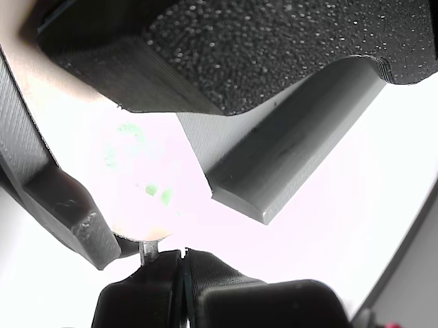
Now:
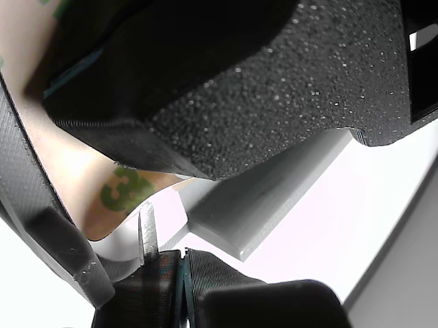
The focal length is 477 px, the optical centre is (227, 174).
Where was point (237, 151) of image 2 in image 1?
[250, 76]
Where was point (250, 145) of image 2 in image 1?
[265, 70]
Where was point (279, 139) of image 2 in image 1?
[296, 64]
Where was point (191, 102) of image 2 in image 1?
[193, 7]
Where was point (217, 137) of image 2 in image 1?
[226, 56]
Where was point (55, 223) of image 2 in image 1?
[53, 178]
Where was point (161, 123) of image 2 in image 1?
[160, 34]
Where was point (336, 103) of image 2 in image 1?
[355, 21]
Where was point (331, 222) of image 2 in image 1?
[358, 202]
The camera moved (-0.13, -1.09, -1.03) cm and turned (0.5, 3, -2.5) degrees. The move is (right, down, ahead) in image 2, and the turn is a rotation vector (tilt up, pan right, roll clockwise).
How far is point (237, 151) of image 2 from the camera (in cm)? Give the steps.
Match in image 1: (250, 76)
Lens distortion: small
With the camera's turn undone = (250, 76) rotated by (-0.5, -3, 2.5) degrees = (229, 81)
Disparity in y = 81 − 151 = -70 px
Pixels from centre = 81 − 174 = -93 px
Depth = (focal length × move down − pixels from centre × move ahead) ÷ disparity = (477 × (-1.09) − (-93) × (-1.03)) ÷ (-70) = (-519.93 − 95.79) ÷ (-70) = -615.72 ÷ (-70) = 8.8 cm
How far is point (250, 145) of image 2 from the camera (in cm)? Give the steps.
Match in image 1: (265, 70)
Lens distortion: small
With the camera's turn undone = (265, 70) rotated by (-0.5, -3, 2.5) degrees = (244, 76)
Disparity in y = 76 − 145 = -69 px
Pixels from centre = 76 − 174 = -98 px
Depth = (focal length × move down − pixels from centre × move ahead) ÷ disparity = (477 × (-1.09) − (-98) × (-1.03)) ÷ (-69) = (-519.93 − 100.94) ÷ (-69) = -620.87 ÷ (-69) = 9.0 cm
